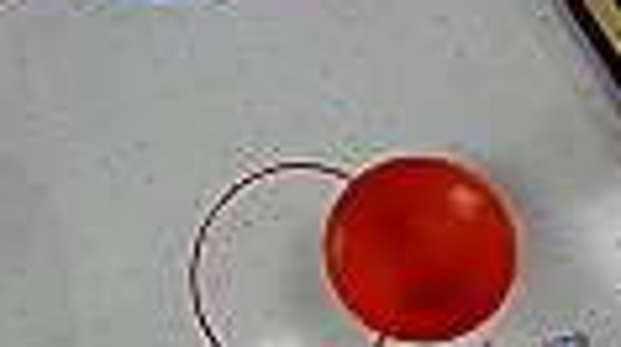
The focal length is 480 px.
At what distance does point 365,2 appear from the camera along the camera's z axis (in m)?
0.293

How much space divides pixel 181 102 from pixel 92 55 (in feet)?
0.291

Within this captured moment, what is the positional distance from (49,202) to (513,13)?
1.042 feet

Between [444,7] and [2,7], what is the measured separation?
1.128 feet

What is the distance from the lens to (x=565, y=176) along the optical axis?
23.5 cm

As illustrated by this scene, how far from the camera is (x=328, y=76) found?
0.292 metres

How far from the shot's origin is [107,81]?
0.345 metres

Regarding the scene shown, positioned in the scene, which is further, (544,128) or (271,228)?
(271,228)

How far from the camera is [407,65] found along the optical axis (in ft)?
0.904

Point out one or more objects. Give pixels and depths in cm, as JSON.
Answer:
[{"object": "red bowl", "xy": [423, 249], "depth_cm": 24.6}, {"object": "red circle marking", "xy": [244, 276], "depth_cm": 27.8}]

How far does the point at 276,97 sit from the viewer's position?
0.301 meters

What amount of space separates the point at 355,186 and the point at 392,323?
2.21 inches

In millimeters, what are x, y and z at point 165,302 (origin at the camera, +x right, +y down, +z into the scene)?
(-85, 77, 288)

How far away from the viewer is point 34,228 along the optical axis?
33.0 centimetres

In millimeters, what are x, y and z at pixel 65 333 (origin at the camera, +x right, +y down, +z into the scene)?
(-149, 99, 301)

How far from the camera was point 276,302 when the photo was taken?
10.55 inches

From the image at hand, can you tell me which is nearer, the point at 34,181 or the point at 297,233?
the point at 297,233

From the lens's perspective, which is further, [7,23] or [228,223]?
[7,23]
